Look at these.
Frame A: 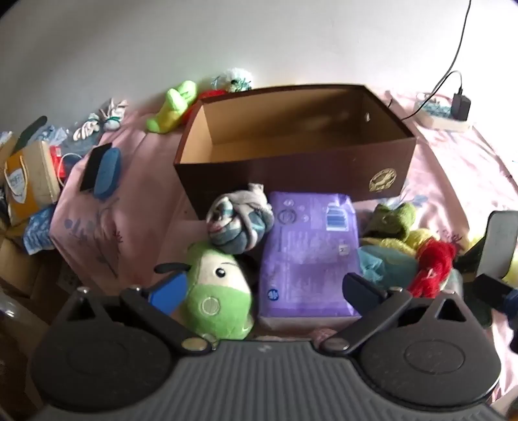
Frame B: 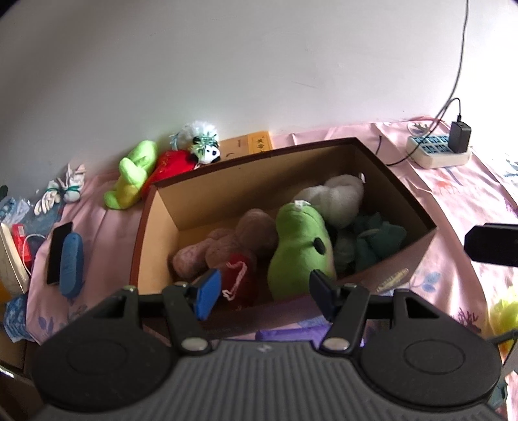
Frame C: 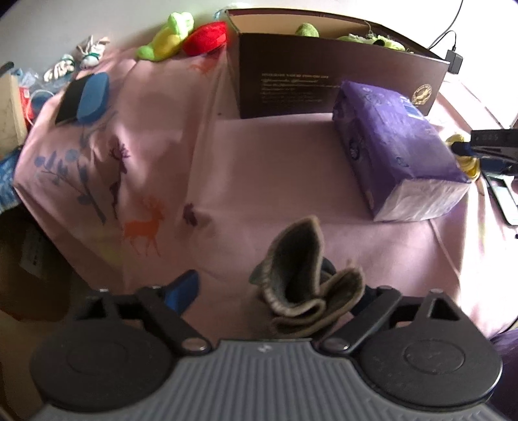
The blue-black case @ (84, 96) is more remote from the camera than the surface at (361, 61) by 91 mm.
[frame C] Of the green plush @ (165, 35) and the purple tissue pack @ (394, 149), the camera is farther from the green plush.
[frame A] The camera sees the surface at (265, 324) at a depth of 208 mm.
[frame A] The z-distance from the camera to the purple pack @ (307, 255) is 237 mm.
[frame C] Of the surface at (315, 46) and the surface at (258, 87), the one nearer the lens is the surface at (315, 46).
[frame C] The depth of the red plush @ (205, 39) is 406 mm.
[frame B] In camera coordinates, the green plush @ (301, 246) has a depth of 245 mm.
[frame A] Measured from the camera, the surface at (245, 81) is 577 mm away.
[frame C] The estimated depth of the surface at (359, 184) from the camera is 224 mm.
